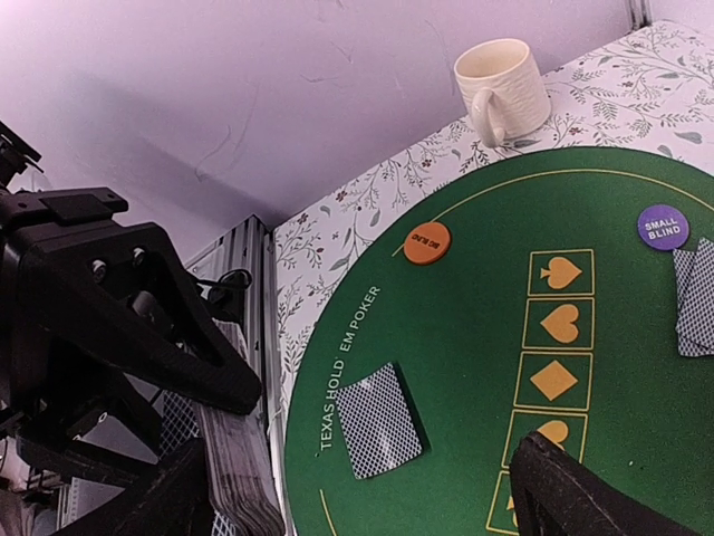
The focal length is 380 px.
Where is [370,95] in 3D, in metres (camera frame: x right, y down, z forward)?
(0.017, -0.236, 0.492)

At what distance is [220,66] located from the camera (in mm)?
427

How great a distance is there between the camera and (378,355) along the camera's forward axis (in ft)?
1.090

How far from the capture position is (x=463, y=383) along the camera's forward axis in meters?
0.277

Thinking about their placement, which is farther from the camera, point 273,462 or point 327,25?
point 327,25

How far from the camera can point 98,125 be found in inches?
17.37

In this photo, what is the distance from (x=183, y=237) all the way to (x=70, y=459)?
0.569m

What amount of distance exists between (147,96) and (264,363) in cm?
38.9

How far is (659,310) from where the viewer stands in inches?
8.57

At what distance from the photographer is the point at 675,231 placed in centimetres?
23.3

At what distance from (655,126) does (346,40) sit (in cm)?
38.2

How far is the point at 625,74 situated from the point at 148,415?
0.566m

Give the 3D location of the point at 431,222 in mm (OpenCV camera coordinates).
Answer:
(74, -44, 382)

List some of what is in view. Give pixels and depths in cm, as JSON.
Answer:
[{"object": "white mug", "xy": [504, 76], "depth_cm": 33.5}, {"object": "dark blue disc", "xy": [663, 227], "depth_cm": 24.2}]

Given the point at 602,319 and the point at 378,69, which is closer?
the point at 602,319

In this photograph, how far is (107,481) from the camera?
10.5 cm

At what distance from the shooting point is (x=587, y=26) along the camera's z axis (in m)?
0.433

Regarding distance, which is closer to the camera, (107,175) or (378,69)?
(378,69)
